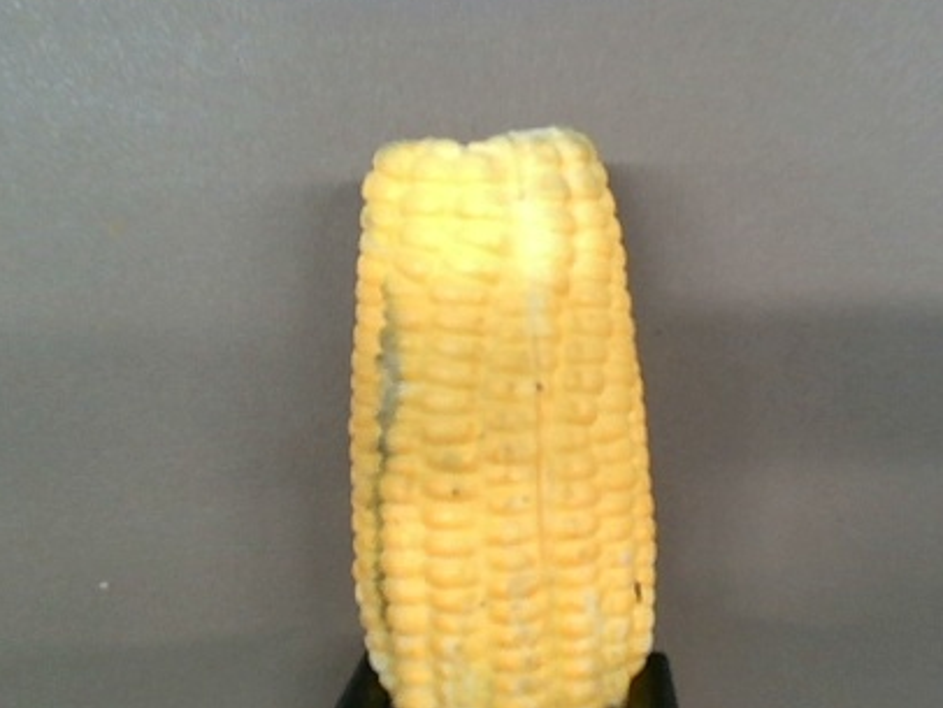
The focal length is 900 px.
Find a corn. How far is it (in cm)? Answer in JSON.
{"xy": [505, 569], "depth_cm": 12.9}
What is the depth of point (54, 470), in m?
0.167
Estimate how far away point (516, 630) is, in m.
0.130
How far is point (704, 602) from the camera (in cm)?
18.0
